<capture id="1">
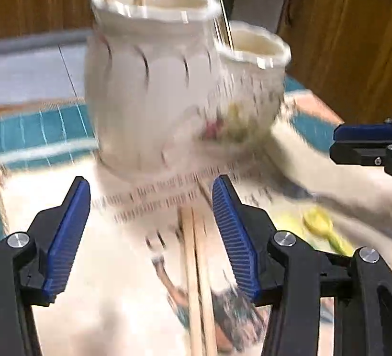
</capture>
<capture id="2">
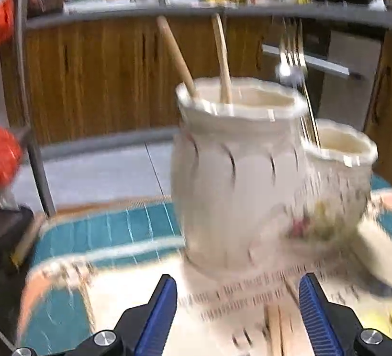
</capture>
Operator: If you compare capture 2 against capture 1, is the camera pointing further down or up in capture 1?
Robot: down
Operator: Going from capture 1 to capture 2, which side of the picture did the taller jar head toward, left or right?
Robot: right
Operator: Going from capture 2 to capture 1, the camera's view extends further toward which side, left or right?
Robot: right
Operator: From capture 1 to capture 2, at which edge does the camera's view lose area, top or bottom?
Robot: bottom
